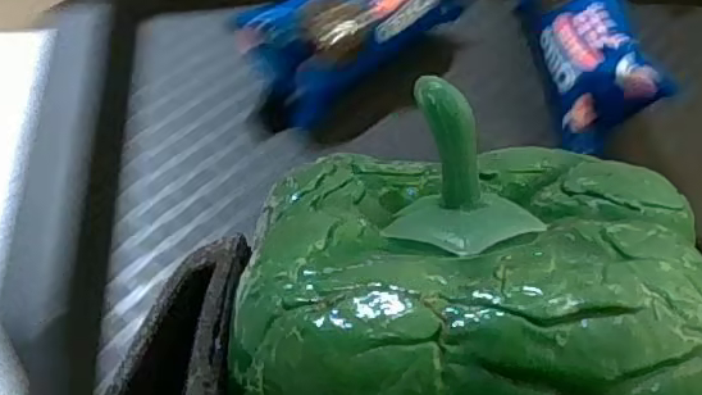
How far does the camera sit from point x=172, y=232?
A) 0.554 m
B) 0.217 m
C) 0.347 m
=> C
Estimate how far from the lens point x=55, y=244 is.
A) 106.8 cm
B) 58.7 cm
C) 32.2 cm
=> C
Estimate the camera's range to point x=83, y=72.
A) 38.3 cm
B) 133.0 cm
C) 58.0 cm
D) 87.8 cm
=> A
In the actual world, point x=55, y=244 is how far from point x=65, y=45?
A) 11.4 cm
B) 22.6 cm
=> A
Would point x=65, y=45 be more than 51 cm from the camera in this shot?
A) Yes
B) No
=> B
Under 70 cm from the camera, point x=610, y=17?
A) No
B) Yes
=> B
